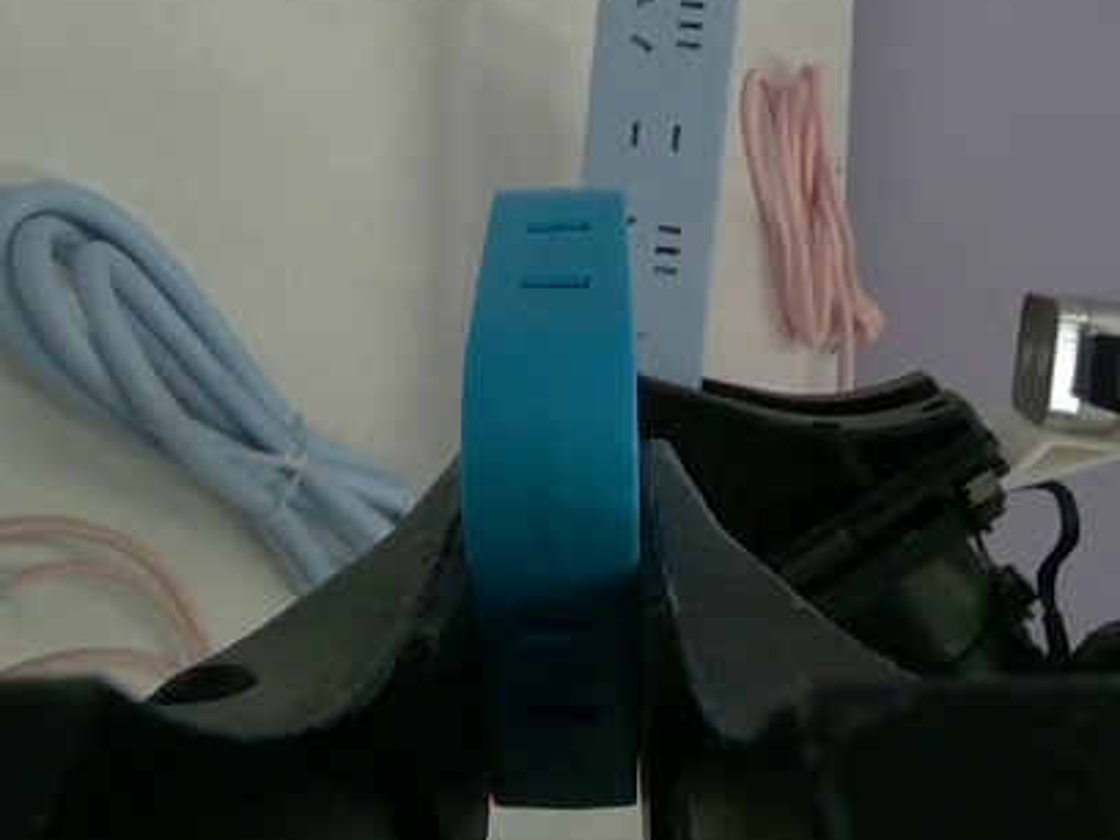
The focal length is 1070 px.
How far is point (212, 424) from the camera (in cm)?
27.2
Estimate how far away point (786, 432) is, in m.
0.314
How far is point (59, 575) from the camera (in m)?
0.251
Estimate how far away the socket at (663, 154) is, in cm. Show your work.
Real size: about 4.4 cm
Edges: (584, 147), (724, 161)
Size in pixels = sqrt((724 - 584)^2 + (161 - 147)^2) = 141 px
Depth = focal length * real size / size in pixels = 1070 * 4.4 / 141 = 33.4 cm
